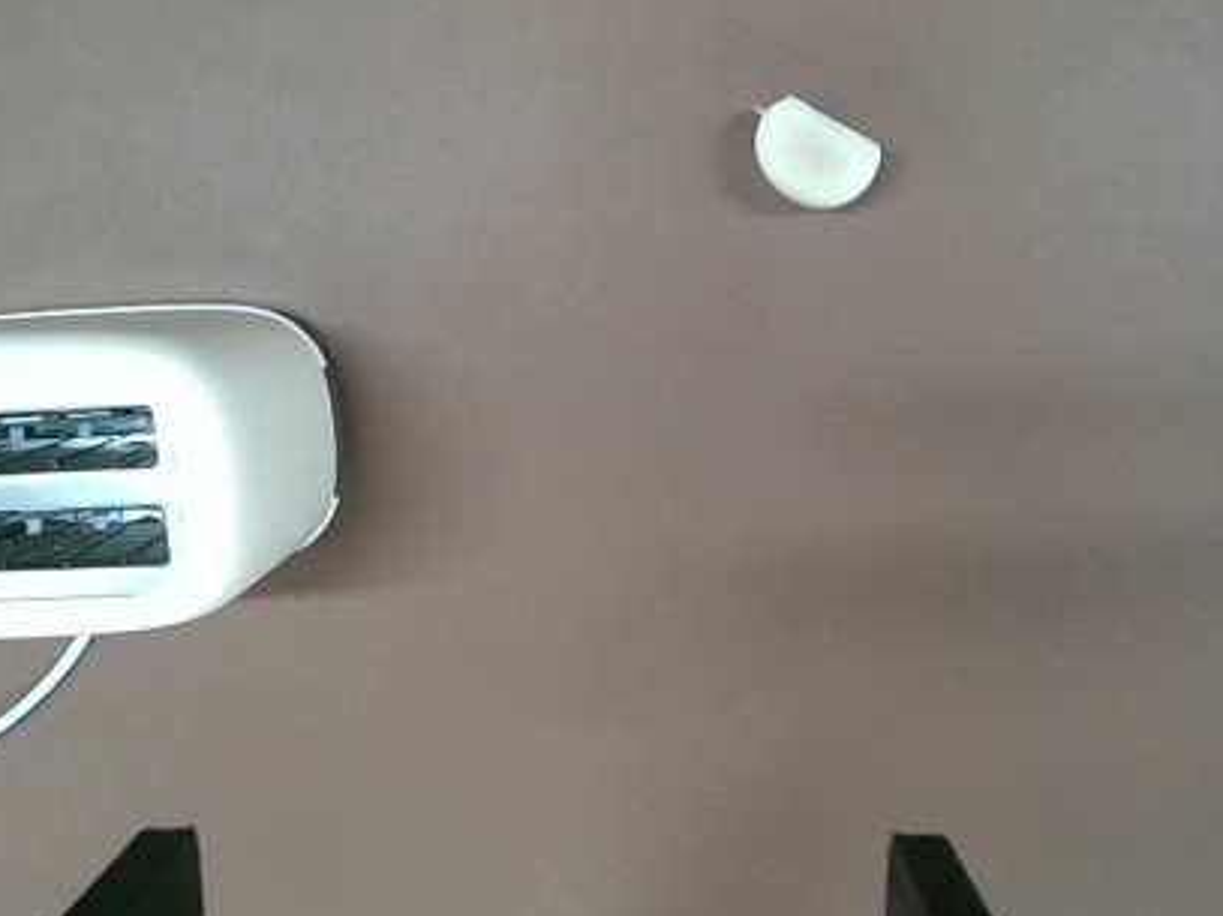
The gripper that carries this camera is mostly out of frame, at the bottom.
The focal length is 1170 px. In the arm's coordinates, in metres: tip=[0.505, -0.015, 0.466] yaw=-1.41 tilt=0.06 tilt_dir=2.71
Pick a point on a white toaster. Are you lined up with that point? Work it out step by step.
White toaster: at (43, 473)
Going straight down, the gripper lands at: (627, 458)
Offset right in the image: about -0.244 m
Offset up in the image: about 0.017 m
Image right, in the arm's axes = (cos(yaw), sin(yaw)) = (cos(-1.41), sin(-1.41)) = (0.160, -0.987)
Image up, in the arm's axes = (-sin(yaw), cos(yaw)) = (0.987, 0.160)
Move = offset right * image right + offset up * image up = -0.244 * (0.160, -0.987) + 0.017 * (0.987, 0.160) = (-0.022, 0.244) m
New position = tip + move = (0.505, -0.015) + (-0.022, 0.244) = (0.483, 0.229) m
Length of the move = sqrt((-0.022)^2 + 0.244^2) = 0.245 m
Lined up (within 0.02 m)? 0.245 >= 0.02, so no
